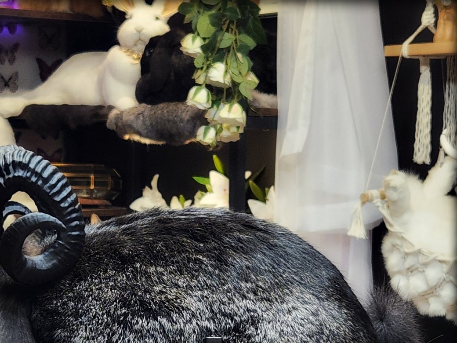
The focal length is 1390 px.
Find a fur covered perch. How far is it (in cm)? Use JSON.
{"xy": [127, 120], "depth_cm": 249.8}
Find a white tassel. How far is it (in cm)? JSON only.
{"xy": [423, 114], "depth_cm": 219.0}
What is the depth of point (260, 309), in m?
1.816
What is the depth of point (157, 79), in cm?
252.8
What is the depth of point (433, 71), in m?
2.244
